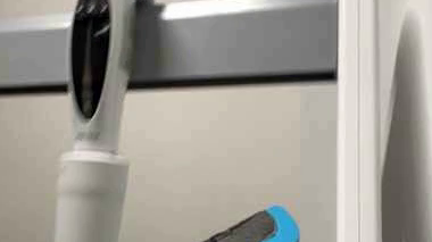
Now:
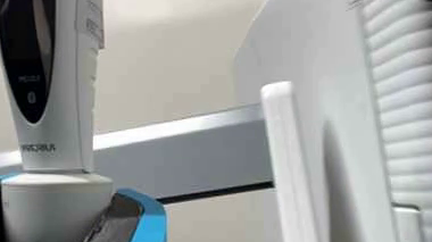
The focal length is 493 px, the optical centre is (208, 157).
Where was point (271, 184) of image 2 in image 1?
[332, 76]
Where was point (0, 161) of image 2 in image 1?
[50, 24]
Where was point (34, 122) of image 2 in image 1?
moved
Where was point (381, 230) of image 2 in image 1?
out of view
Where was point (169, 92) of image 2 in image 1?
hidden
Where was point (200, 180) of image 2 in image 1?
[255, 63]
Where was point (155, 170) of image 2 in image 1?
[207, 48]
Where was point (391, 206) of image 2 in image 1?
out of view
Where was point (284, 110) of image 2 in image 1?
out of view
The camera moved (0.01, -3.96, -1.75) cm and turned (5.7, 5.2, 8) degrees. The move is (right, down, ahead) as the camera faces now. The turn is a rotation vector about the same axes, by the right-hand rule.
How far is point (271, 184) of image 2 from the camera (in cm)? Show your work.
In image 1: (332, 76)
Lens distortion: small
Without the rotation = (332, 76) rotated by (-5.7, -5.2, -8) degrees = (276, 114)
Shift in y = 114 - 184 = -70 px
Pixels from centre = 114 - 157 = -43 px
Depth = (focal length × move down - pixels from centre × move ahead) / shift = (493 × (-3.96) - (-43) × (-1.75)) / (-70) = (-1952.28 - 75.25) / (-70) = -2027.53 / (-70) = 29.0 cm
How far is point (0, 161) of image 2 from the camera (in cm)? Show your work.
In image 1: (50, 24)
Lens distortion: small
Without the rotation = (50, 24) rotated by (-5.7, -5.2, -8) degrees = (-11, 98)
Shift in y = 98 - 161 = -63 px
Pixels from centre = 98 - 157 = -59 px
Depth = (focal length × move down - pixels from centre × move ahead) / shift = (493 × (-3.96) - (-59) × (-1.75)) / (-63) = (-1952.28 - 103.25) / (-63) = -2055.53 / (-63) = 32.6 cm
